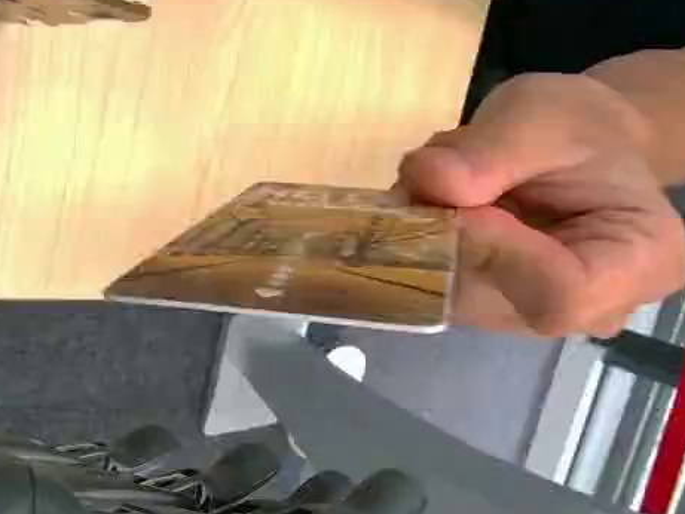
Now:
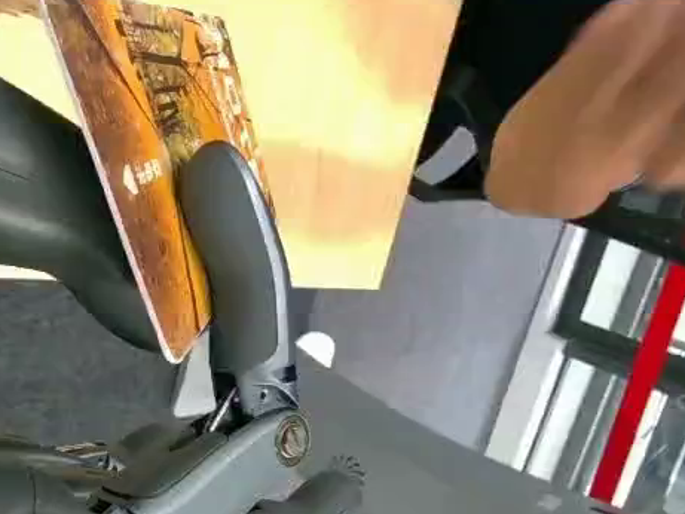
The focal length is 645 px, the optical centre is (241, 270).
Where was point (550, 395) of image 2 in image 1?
[590, 407]
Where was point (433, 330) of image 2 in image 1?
[466, 341]
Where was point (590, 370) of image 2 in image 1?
[631, 380]
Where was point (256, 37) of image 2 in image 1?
[278, 41]
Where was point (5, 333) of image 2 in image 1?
[32, 354]
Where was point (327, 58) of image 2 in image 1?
[352, 61]
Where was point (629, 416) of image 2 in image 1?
[680, 426]
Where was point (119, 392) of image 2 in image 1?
[148, 412]
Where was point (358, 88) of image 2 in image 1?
[386, 91]
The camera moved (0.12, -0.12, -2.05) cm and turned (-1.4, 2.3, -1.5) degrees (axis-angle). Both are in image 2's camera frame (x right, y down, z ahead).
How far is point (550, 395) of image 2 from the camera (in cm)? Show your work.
Same point in image 1: (590, 407)
Lens distortion: small
Corrected for the turn = (590, 407) rotated by (1.4, -2.3, 1.5) degrees = (552, 397)
Parallax in x = 552 − 550 = 2 px, too small to triangulate
Depth by eye ≈ 355.7 cm
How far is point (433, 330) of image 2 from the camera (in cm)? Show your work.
Same point in image 1: (466, 341)
Lens distortion: small
Corrected for the turn = (466, 341) rotated by (1.4, -2.3, 1.5) degrees = (435, 330)
Parallax in x = 435 − 433 = 2 px, too small to triangulate
Depth by eye ≈ 255.4 cm
